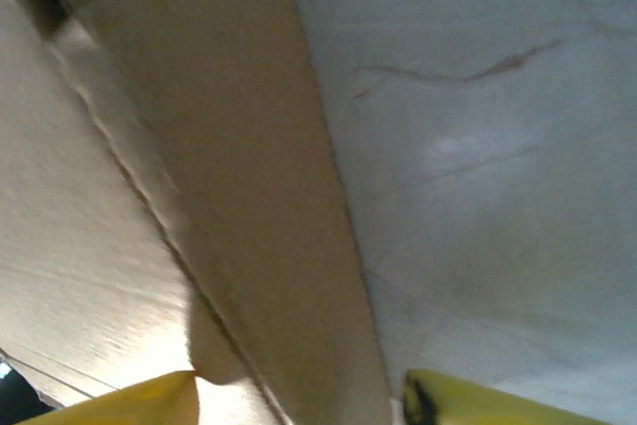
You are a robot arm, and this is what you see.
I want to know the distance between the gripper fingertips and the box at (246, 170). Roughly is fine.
It's 5 centimeters.
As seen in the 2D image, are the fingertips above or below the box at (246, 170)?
The fingertips appear below the box at (246, 170) in the 2D image.
